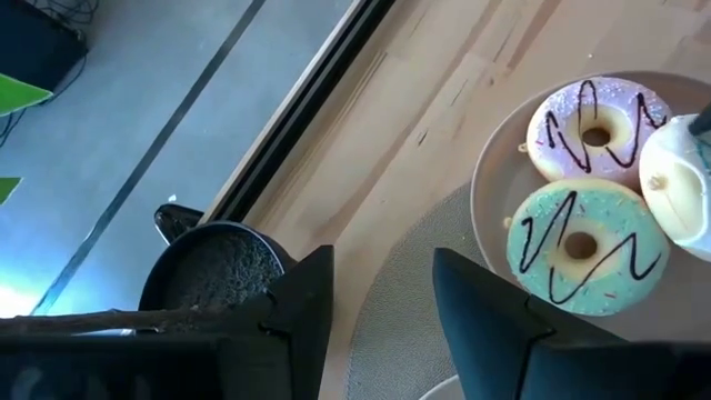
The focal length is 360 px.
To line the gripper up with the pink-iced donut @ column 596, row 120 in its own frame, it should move 14.5 centimetres to the right and 2.6 centimetres up.
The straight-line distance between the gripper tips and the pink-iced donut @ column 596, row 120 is 20.5 centimetres.
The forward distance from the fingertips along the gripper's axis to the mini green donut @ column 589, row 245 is 9.4 centimetres.
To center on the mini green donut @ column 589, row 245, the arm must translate right.
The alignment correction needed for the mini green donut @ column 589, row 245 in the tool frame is 12.6 centimetres to the right and 4.0 centimetres down.
